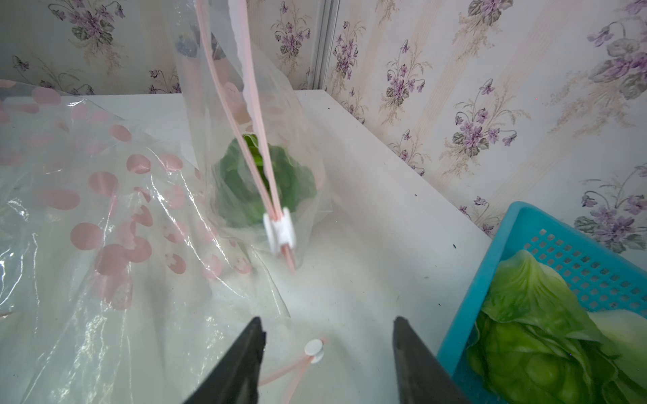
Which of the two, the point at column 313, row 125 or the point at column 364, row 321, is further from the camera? point at column 313, row 125
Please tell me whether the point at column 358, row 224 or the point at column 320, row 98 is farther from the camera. point at column 320, row 98
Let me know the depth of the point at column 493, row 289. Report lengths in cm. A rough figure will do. 25
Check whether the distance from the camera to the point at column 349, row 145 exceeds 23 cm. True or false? True
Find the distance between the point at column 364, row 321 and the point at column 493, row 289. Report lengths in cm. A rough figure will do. 15
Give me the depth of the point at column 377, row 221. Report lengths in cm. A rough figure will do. 40
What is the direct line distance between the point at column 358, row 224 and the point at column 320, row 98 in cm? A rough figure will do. 48
